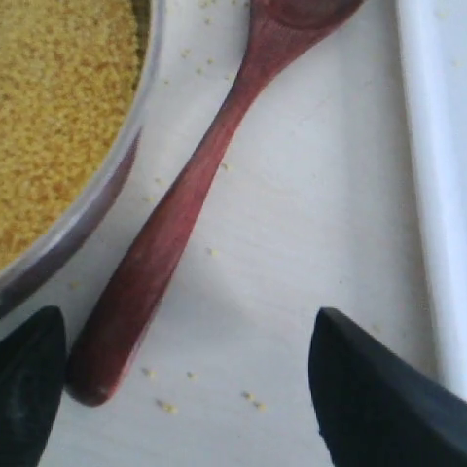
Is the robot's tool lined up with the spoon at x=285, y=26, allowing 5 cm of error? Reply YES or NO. NO
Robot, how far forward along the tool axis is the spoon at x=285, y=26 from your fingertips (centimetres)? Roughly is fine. Estimated 8 cm.
